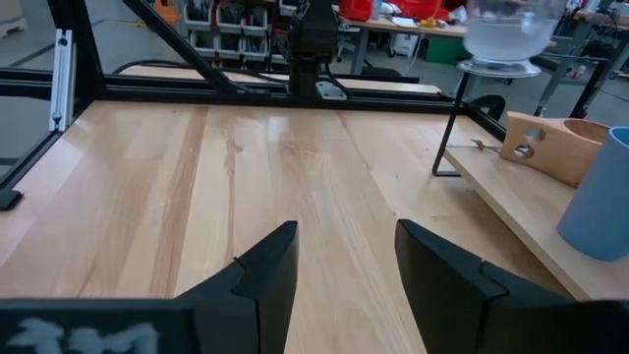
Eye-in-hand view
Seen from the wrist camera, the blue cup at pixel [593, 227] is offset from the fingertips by 24.2 cm right.
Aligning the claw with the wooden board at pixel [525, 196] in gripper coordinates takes 23.5 cm right and 9.4 cm down.
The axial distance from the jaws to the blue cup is 15.7 cm.
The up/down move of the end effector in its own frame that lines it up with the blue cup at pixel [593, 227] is 8.7 cm down.
